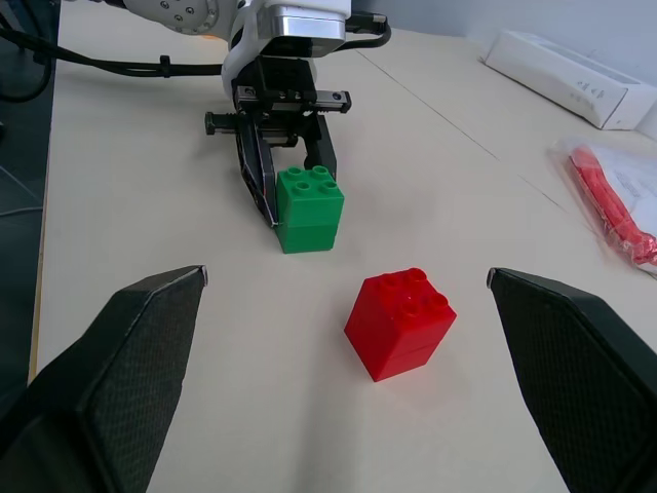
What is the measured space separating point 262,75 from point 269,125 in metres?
0.03

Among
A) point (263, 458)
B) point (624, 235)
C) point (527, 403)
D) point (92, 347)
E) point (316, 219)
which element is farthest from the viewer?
point (624, 235)

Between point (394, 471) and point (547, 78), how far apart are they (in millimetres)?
731

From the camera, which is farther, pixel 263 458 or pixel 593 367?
pixel 263 458

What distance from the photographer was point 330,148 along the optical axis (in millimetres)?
272

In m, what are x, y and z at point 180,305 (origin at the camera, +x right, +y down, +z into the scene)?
(-0.030, 0.012, 0.084)

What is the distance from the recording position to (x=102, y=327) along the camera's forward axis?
64 millimetres

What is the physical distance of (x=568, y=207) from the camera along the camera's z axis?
0.37 m

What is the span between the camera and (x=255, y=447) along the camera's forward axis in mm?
157

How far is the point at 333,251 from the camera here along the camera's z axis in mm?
252

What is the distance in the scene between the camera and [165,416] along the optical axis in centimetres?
7.4

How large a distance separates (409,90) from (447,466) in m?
0.47

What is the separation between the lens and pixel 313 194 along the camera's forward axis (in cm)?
22.2

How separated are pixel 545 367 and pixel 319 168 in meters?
0.18

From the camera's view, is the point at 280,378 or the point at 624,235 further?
the point at 624,235

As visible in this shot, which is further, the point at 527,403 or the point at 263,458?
the point at 263,458

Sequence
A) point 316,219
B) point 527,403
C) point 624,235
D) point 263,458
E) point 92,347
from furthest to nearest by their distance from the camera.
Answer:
point 624,235 → point 316,219 → point 263,458 → point 527,403 → point 92,347

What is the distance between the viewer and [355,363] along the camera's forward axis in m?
0.20

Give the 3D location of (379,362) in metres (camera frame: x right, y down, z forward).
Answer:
(0.025, 0.052, 0.182)

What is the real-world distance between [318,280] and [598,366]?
0.569 feet

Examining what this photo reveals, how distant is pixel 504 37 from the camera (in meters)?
0.75

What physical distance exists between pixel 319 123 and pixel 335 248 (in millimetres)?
85

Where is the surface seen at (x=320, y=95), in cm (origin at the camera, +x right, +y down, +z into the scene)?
(-0.2, -10.0, 26.8)
